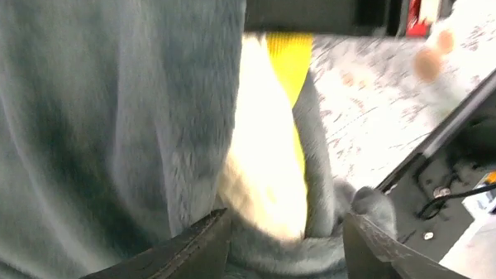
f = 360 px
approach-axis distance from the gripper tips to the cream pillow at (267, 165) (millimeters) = 17
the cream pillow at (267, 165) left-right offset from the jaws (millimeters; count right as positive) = -5
